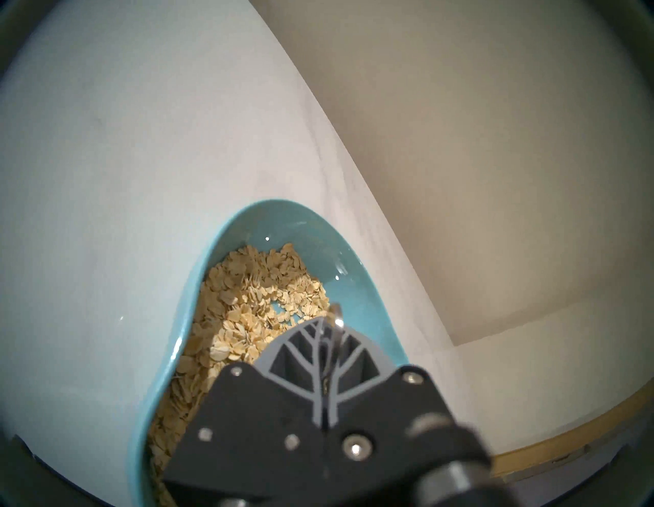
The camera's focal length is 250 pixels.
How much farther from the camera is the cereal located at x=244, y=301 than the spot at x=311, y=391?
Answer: About 63mm.
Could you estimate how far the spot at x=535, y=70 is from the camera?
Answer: About 578mm.
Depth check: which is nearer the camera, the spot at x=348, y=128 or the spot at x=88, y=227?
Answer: The spot at x=88, y=227.
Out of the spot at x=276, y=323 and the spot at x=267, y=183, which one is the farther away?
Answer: The spot at x=267, y=183.
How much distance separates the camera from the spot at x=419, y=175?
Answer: About 837mm.
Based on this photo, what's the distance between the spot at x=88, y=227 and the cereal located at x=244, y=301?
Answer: About 83mm.
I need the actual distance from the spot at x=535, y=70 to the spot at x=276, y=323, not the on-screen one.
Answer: About 994mm.
